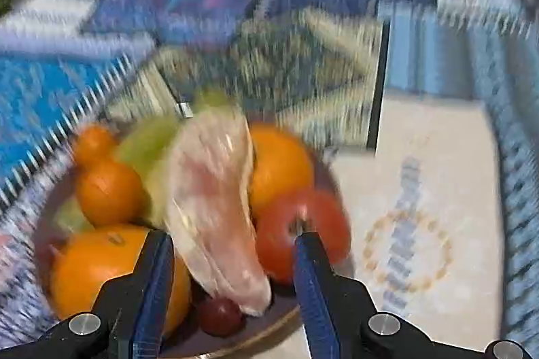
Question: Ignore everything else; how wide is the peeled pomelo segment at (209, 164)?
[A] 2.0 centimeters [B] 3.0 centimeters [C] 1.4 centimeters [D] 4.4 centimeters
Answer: [D]

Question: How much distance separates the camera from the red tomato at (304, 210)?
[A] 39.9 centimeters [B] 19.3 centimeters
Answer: [B]

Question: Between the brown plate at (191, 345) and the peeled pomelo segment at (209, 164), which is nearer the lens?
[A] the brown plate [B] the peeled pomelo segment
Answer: [A]

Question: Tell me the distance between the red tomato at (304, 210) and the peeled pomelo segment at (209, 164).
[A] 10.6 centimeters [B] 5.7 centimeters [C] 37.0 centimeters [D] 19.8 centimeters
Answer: [B]

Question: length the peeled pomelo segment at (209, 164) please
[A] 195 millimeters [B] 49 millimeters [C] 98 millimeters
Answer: [C]

